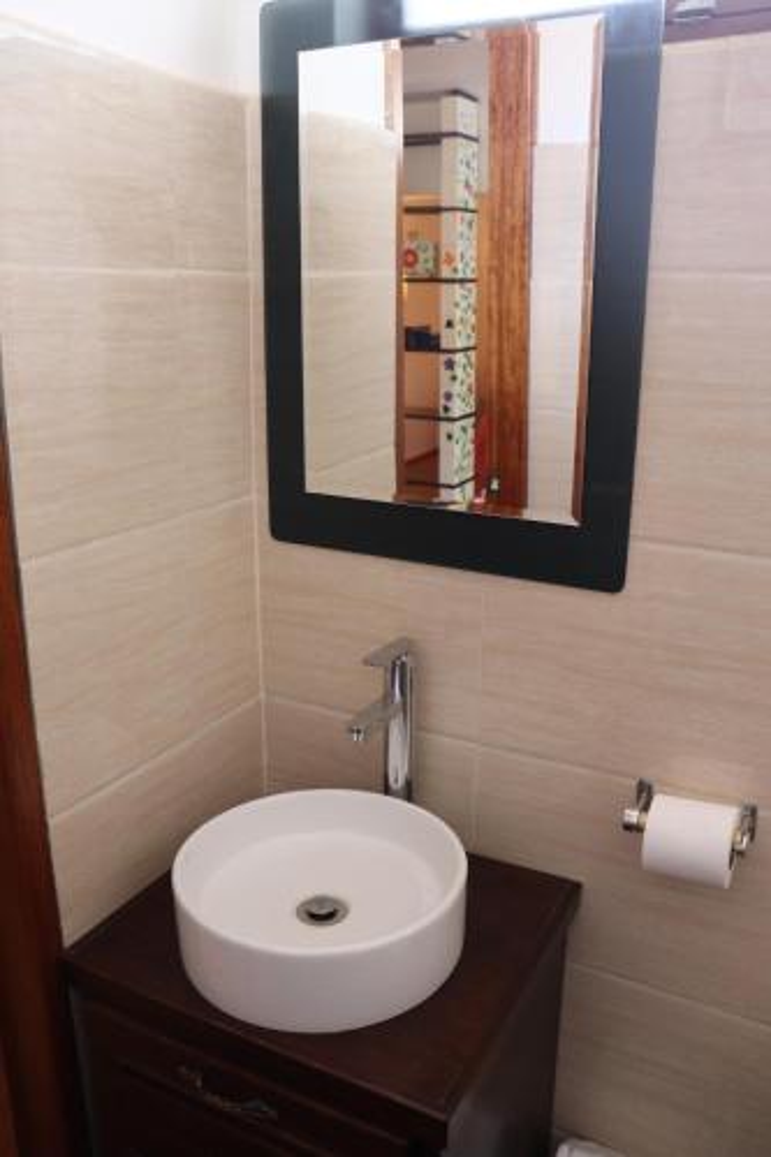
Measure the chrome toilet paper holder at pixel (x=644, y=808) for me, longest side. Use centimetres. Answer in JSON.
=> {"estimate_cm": 15}
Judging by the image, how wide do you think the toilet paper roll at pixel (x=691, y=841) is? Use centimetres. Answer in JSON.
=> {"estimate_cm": 10}
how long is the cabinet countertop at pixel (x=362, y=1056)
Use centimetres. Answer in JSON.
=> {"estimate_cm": 48}
